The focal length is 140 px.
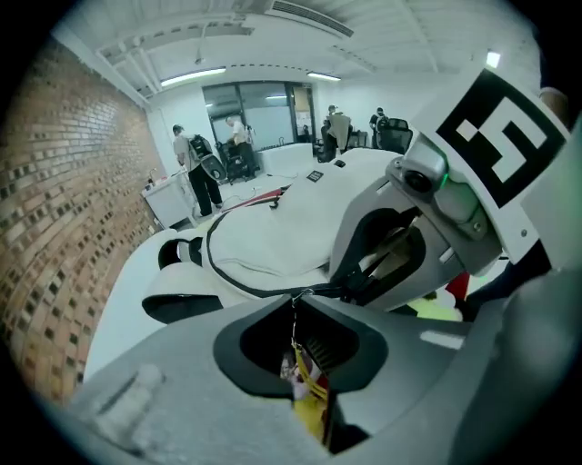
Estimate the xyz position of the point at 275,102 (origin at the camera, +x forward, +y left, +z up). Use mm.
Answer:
(3136, 518, 3715)

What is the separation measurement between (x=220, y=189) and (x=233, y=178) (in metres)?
0.460

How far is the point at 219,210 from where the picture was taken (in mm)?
2214

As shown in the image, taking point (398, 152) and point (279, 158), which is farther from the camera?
point (279, 158)

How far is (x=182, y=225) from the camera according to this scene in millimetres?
1892

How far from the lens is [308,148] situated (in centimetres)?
348.8

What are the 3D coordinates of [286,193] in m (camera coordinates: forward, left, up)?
(0.348, 0.015, 0.091)

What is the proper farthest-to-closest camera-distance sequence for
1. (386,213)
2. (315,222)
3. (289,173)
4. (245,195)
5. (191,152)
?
(289,173)
(245,195)
(191,152)
(315,222)
(386,213)

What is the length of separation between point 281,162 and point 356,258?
3.614 m

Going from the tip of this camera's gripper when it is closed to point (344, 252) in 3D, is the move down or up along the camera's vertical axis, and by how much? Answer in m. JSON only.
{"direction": "up", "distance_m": 0.031}

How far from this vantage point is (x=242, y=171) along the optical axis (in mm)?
3194

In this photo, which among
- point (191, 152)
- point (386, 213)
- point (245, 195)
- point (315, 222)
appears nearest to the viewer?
point (386, 213)

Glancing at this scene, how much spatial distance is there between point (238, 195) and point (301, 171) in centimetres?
159.6

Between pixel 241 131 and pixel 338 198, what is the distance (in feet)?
11.123

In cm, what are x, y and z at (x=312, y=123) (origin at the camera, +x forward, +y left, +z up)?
(402.7, -67.3, 367.4)

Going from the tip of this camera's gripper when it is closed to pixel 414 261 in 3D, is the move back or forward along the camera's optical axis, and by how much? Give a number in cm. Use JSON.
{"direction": "back", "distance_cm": 2.6}

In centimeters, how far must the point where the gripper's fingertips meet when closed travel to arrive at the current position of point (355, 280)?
6.1

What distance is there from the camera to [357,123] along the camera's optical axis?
3525 millimetres

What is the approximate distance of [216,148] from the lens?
274.6cm

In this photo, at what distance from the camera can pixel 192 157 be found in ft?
5.323

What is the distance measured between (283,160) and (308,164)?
2.374 ft

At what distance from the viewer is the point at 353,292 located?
0.126m

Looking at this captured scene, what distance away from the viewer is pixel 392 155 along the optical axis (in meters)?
0.244

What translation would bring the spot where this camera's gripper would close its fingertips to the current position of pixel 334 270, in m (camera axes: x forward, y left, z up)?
(0.025, -0.035, 0.011)

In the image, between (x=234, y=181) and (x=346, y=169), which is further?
(x=234, y=181)

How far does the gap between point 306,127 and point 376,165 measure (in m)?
4.964
